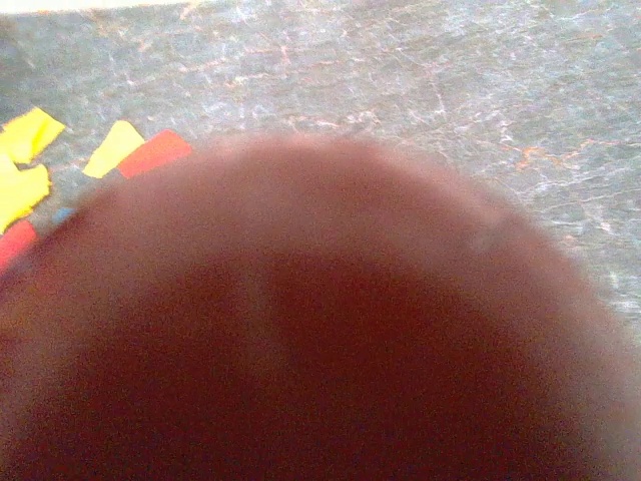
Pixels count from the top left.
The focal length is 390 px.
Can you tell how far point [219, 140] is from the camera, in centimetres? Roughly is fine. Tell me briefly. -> The estimated depth of point [219, 140] from the camera is 36 centimetres.
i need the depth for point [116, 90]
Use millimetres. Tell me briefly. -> In this image, the depth of point [116, 90] is roughly 413 millimetres.
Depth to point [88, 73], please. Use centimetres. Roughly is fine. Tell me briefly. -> From the viewpoint of this photo, point [88, 73] is 43 centimetres away.
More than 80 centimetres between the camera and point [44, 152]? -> no
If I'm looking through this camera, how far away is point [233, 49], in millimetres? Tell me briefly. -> The distance between the lens and point [233, 49] is 426 millimetres.
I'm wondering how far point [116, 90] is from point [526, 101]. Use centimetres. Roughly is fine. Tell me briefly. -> distance from point [526, 101] to point [116, 90] is roughly 41 centimetres
